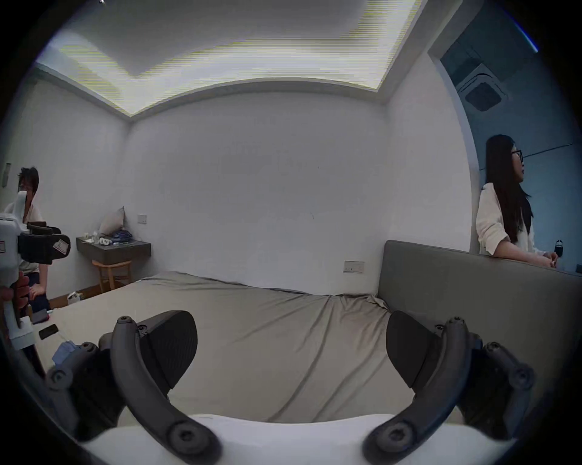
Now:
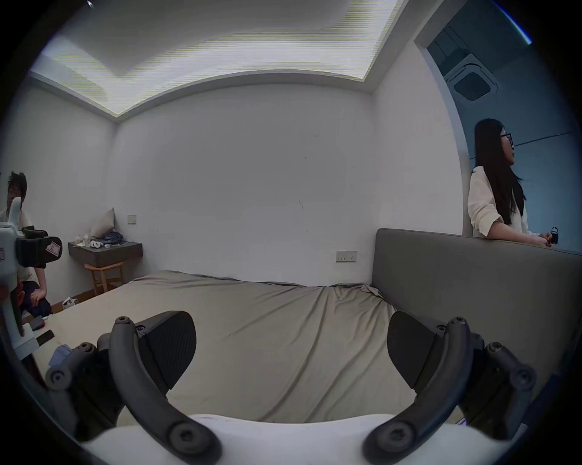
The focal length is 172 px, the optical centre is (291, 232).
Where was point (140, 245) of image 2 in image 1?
[149, 245]
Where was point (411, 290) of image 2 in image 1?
[416, 303]
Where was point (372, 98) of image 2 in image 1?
[385, 108]
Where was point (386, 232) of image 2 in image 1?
[394, 244]
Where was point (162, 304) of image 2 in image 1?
[169, 305]
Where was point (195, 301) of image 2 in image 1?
[201, 304]
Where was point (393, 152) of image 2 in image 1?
[404, 164]
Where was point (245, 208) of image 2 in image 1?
[255, 214]
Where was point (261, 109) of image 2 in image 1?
[275, 117]
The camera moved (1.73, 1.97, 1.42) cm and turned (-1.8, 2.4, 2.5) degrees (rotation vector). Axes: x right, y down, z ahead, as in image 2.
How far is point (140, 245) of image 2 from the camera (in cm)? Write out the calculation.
Match in image 1: (149, 245)
Lens distortion: too large to triangulate
Estimated depth ~ 133.2 cm
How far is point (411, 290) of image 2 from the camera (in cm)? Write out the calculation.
Match in image 1: (416, 303)
Lens distortion: too large to triangulate
Estimated depth ~ 78.3 cm
